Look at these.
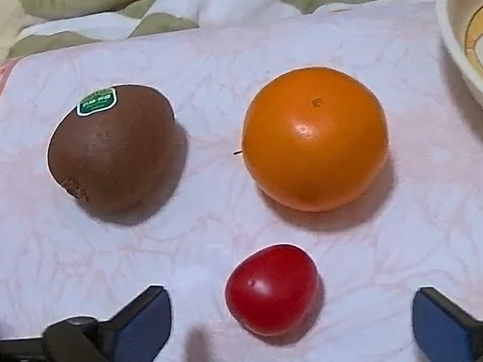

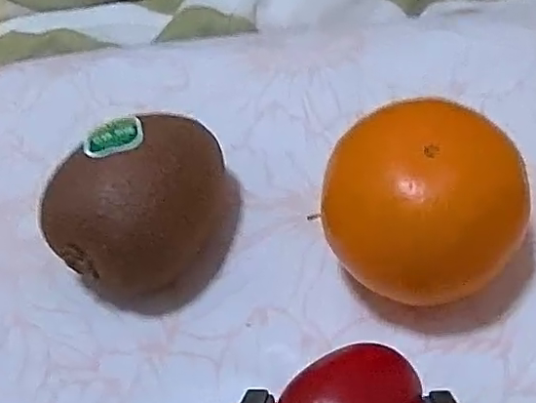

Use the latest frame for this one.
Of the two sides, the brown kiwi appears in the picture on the left.
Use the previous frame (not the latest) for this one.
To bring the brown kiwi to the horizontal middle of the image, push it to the right.
